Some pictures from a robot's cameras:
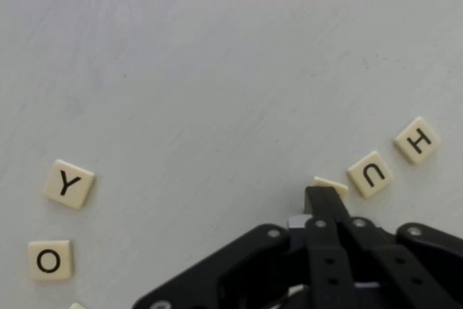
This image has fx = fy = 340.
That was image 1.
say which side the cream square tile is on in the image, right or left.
left
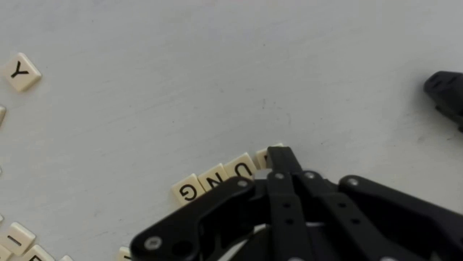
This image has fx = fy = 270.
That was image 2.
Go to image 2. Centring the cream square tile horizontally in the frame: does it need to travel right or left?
right
